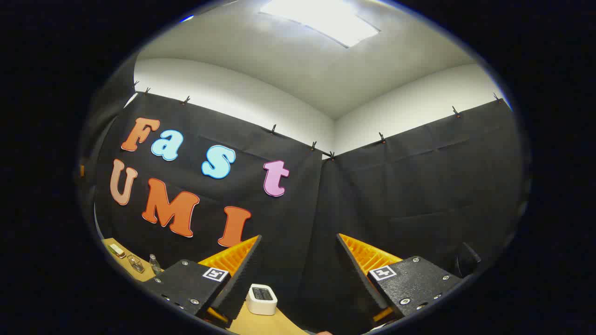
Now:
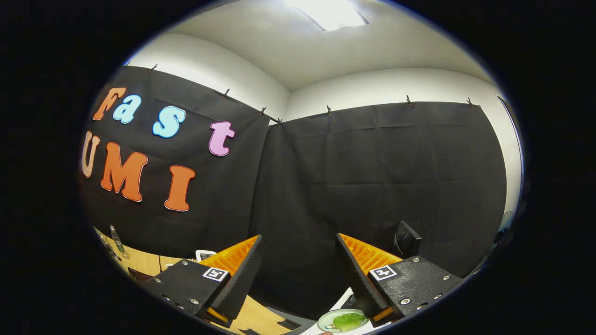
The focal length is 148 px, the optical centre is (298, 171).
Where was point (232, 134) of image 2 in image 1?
[286, 173]
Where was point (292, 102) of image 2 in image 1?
[338, 131]
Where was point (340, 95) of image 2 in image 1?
[388, 116]
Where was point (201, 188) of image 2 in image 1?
[258, 227]
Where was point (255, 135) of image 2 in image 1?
[309, 172]
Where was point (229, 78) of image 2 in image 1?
[271, 113]
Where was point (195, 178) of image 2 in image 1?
[251, 218]
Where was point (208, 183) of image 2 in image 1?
[264, 223]
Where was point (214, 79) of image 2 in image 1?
[256, 116]
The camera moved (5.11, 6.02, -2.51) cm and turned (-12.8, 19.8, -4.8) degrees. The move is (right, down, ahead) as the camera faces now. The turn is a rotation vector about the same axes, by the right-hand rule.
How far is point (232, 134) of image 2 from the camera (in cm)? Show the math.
Match in image 1: (286, 173)
Lens distortion: too large to triangulate
Depth by eye ~ 90.0 cm
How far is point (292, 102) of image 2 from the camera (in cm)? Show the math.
Match in image 1: (338, 131)
Lens distortion: too large to triangulate
Depth by eye ~ 207.1 cm
